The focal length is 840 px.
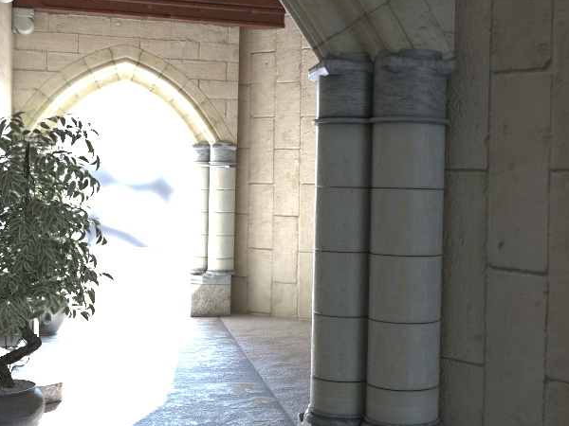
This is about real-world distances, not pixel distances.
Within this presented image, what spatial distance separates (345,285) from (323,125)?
581mm

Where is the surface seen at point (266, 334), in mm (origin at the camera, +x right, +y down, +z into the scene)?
(-160, 1084, 7523)

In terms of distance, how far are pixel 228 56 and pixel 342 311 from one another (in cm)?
594

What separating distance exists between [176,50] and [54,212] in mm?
4888

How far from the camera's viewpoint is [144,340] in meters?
7.19

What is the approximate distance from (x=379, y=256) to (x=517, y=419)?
719 mm

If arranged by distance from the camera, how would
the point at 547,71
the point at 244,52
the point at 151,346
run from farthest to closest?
1. the point at 244,52
2. the point at 151,346
3. the point at 547,71

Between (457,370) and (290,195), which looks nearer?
(457,370)

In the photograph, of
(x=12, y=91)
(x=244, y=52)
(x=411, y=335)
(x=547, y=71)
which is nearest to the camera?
(x=547, y=71)

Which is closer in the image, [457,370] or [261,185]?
[457,370]

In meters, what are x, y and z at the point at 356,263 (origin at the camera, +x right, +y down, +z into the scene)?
(0.26, 0.18, 2.98)

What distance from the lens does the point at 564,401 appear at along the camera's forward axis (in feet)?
8.60

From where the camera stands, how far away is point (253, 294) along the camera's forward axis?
8758mm

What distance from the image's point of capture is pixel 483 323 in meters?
2.87

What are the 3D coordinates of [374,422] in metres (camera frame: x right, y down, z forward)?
(0.31, 0.73, 2.91)

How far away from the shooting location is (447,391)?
300 cm

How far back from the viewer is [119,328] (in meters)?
7.81

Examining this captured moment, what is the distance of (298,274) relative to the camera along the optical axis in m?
8.45

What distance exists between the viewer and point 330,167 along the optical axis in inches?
118

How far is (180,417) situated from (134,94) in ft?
20.2

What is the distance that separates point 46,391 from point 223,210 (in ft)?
12.3

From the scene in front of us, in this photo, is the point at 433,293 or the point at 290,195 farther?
the point at 290,195

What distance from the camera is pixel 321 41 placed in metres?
3.00
